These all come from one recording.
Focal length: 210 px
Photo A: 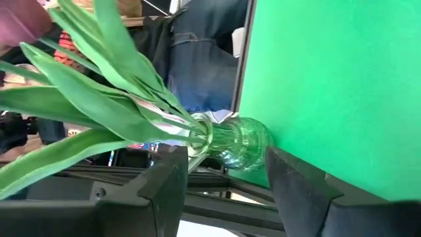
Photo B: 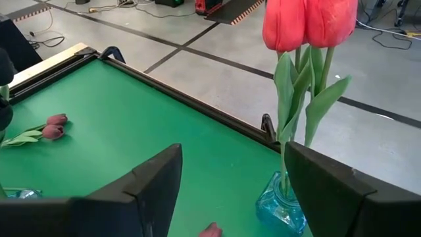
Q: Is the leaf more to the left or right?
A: right
